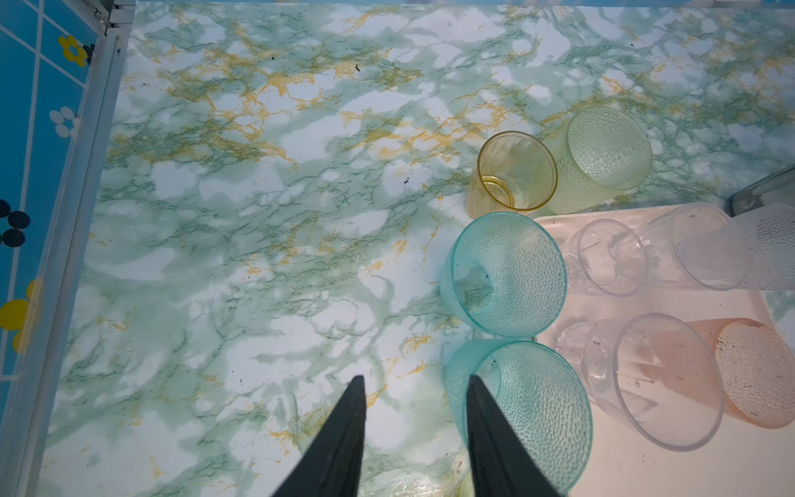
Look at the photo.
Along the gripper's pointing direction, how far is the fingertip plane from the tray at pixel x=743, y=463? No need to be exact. Approx. 3 inches.
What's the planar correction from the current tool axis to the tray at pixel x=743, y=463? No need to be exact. In the gripper's frame, pointing the fingers straight at the tray at pixel x=743, y=463 calls for a shift of 13 inches to the right and 9 inches down.
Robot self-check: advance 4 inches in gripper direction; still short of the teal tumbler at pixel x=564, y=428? no
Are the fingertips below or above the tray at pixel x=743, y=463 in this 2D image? In the 2D image, the fingertips are above the tray at pixel x=743, y=463.
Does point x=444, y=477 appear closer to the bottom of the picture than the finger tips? Yes.
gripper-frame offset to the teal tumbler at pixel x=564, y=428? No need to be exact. The TCP reaches the teal tumbler at pixel x=564, y=428 after a tool-frame translation of 4 inches to the right, 4 inches down and 2 inches forward.
